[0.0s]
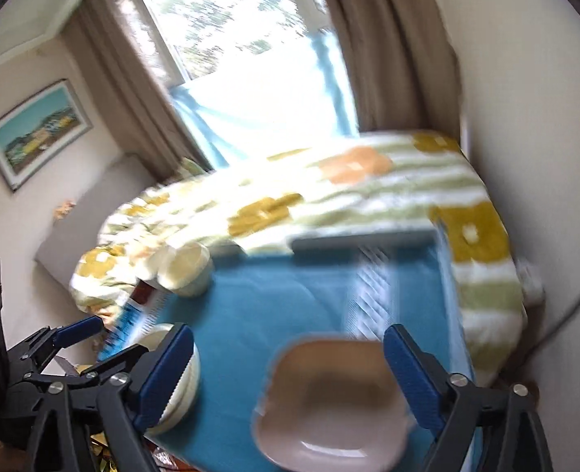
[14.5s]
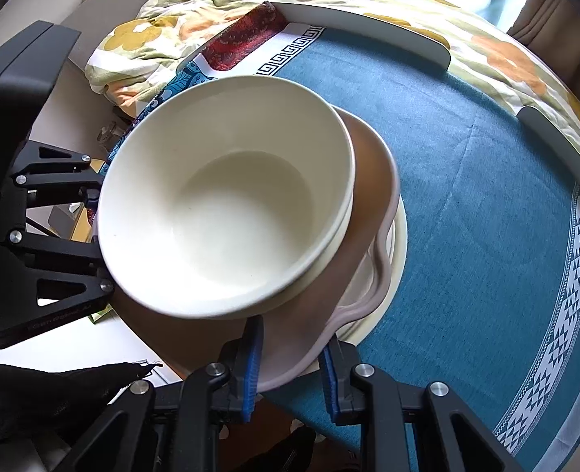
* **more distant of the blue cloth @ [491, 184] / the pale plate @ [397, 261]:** The blue cloth.
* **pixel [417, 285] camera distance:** 0.167 m.
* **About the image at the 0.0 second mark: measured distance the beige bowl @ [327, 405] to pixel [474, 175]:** 0.844 m.
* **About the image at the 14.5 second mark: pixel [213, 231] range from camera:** 0.130 m.
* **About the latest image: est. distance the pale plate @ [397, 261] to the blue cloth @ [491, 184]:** 0.145 m.
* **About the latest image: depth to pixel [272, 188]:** 0.134 m.
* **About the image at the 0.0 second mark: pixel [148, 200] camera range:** 1.430 m.
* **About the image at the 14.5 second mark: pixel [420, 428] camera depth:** 0.055 m.
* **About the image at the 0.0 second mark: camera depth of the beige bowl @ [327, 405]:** 0.230 m.
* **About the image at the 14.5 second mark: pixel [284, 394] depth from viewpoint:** 0.159 m.
